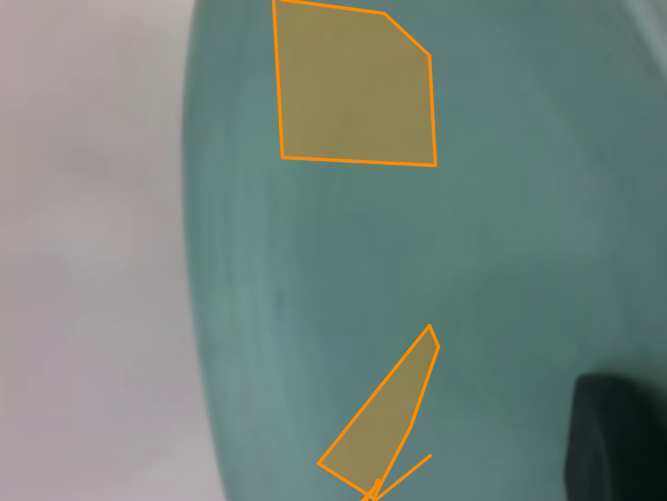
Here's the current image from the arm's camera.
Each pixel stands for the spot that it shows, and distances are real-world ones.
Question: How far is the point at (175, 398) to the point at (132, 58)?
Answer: 160 mm.

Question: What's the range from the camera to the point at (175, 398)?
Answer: 348 mm.

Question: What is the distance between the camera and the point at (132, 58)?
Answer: 369 mm.

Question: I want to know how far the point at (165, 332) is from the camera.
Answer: 352 mm.

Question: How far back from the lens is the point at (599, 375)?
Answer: 125 mm.

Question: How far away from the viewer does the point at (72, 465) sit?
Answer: 349 mm.

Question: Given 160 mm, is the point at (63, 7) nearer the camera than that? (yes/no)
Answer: No.

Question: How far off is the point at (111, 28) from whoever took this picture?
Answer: 372 mm.

